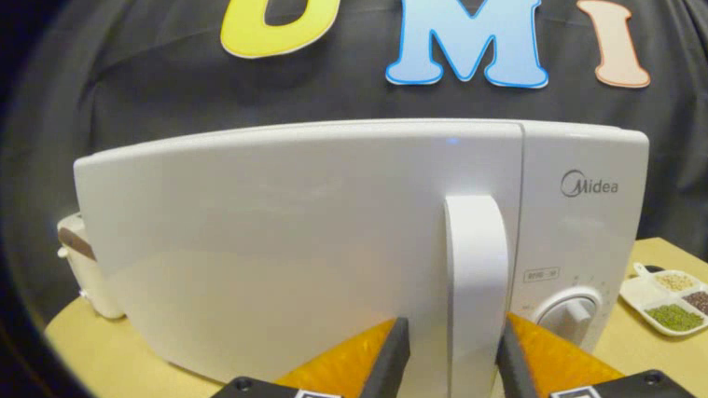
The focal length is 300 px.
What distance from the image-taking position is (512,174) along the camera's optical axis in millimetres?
107

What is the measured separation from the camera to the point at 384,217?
0.123m

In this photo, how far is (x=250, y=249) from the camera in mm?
142

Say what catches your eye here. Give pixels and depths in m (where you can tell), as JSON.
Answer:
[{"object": "white microwave oven", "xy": [297, 251], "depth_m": 0.136}, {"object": "round dial", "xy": [566, 310], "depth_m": 0.116}, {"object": "white container", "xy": [86, 272]}]

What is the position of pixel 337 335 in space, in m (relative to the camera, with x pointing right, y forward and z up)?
(-0.014, 0.147, -0.082)

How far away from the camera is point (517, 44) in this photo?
0.494m

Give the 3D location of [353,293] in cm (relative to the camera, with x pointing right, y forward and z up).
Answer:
(-0.3, 13.6, -5.0)

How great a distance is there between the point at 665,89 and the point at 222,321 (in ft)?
3.261

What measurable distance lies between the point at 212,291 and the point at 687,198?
1002mm

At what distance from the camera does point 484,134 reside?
0.106 meters

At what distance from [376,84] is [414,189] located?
1.717 ft

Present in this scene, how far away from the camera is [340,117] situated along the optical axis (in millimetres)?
596

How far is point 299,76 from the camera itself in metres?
0.586

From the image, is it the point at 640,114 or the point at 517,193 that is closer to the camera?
the point at 517,193

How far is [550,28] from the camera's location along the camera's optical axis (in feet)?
1.528

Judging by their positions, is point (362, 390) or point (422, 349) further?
point (422, 349)

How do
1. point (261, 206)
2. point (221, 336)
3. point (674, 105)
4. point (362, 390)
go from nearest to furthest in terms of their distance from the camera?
point (362, 390) < point (261, 206) < point (221, 336) < point (674, 105)

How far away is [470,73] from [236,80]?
515mm
